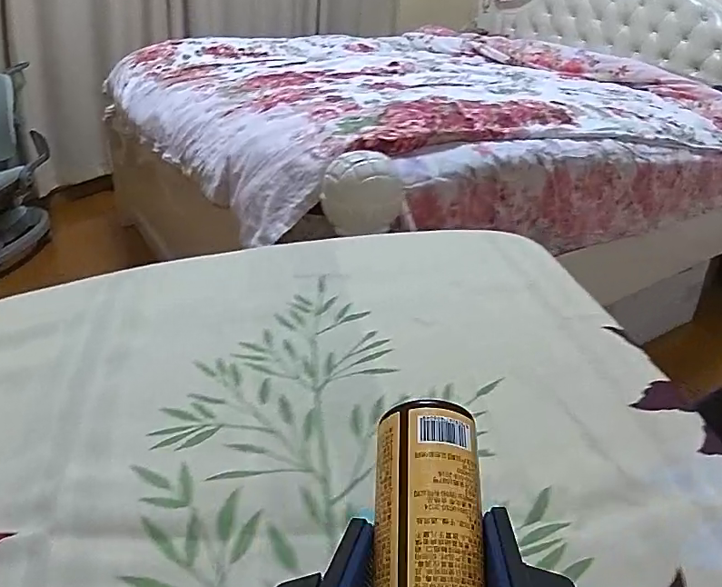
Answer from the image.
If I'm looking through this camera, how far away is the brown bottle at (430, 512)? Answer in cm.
About 10.3 centimetres
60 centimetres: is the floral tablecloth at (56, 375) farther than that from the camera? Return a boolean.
False
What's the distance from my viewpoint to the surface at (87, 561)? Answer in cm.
About 18.8 centimetres
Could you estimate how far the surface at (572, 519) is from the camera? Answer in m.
About 0.205 metres
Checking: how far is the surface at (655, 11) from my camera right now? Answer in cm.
About 198.3 centimetres
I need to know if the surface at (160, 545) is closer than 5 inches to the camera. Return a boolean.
False
